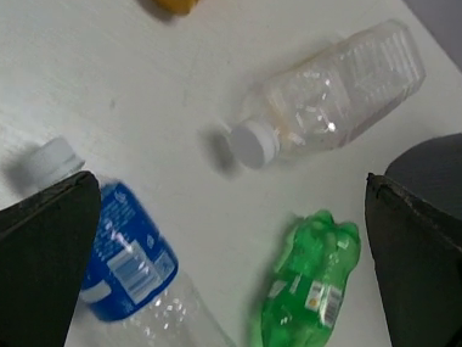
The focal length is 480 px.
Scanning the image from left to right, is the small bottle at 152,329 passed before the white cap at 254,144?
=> Yes
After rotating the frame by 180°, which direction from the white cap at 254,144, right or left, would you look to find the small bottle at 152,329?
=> Right
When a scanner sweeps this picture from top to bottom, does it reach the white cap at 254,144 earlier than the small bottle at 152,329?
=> Yes
